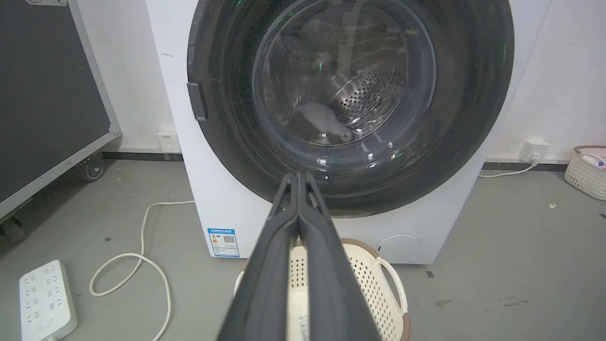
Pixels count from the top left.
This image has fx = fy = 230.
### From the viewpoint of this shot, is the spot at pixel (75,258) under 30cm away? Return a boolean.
false

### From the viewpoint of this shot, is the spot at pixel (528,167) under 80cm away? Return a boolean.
false

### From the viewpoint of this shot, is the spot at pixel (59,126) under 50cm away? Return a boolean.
false

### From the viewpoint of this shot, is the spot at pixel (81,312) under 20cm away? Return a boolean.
false

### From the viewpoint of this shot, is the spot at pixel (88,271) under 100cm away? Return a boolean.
true

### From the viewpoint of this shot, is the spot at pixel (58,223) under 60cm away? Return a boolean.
false

